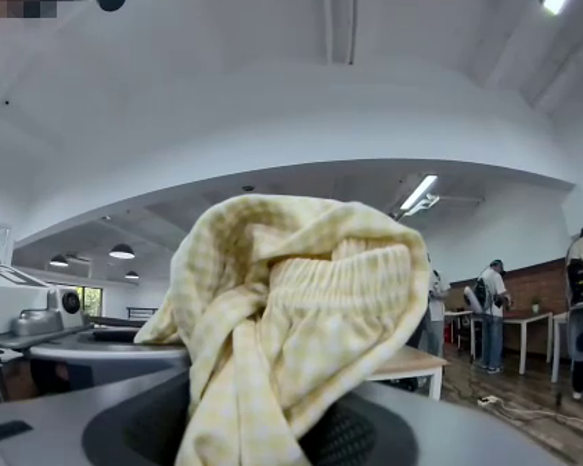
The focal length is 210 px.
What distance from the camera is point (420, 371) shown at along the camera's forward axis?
92.1 cm

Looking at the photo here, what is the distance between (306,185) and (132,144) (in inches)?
111.82

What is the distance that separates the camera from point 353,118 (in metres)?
1.511

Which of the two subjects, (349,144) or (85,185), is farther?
(85,185)

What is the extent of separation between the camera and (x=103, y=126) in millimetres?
1884

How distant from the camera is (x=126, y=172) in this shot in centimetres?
158.6

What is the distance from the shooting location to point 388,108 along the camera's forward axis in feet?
5.011

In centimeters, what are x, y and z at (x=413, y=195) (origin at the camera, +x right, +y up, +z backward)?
(189.6, 61.8, -316.3)

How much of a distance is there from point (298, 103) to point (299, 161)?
0.595m

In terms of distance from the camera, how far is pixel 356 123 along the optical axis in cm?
149.0

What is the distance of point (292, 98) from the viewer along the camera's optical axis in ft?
5.341

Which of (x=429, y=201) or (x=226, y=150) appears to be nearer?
(x=226, y=150)

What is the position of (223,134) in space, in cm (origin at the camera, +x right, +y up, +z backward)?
(-51.2, 79.9, -157.4)

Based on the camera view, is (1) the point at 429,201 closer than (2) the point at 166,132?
No

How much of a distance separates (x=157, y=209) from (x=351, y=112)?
3935 millimetres

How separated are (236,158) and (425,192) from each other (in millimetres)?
2950

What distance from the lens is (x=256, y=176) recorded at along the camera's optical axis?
4.865 ft
